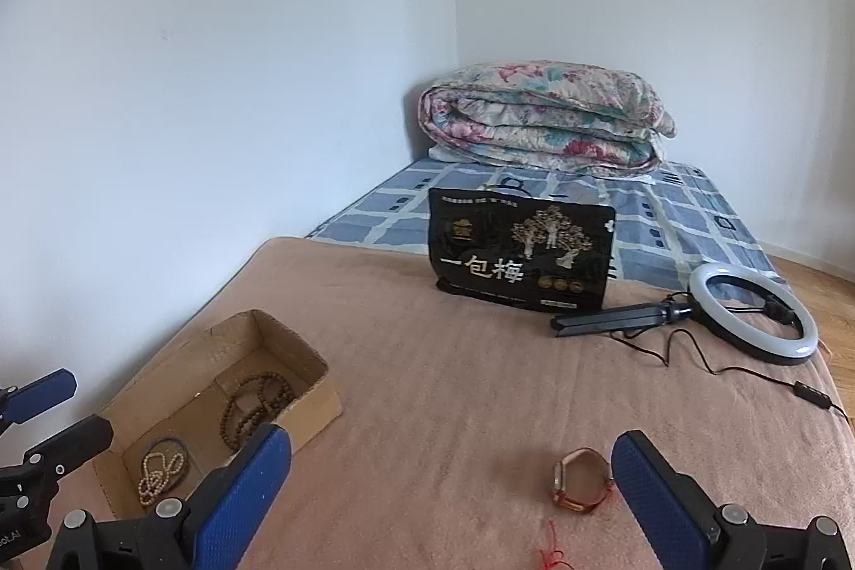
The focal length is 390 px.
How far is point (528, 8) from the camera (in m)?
1.136
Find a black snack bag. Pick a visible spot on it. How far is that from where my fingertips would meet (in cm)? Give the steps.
Where the fingertips would meet: at (450, 420), depth ≈ 12.9 cm
Black snack bag: at (526, 253), depth ≈ 47.3 cm
Ahead = object depth − fingertip depth = 47.3 − 12.9 = 34.4 cm
Right of the fingertips ≈ 9.8 cm
Down from the fingertips ≈ -11.1 cm
Total distance = √(ahead² + right² + down²) = √(34.4² + 9.8² + (-11.1)²) = 37.5 cm
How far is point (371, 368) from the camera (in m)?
0.434
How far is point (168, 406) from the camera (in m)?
0.358
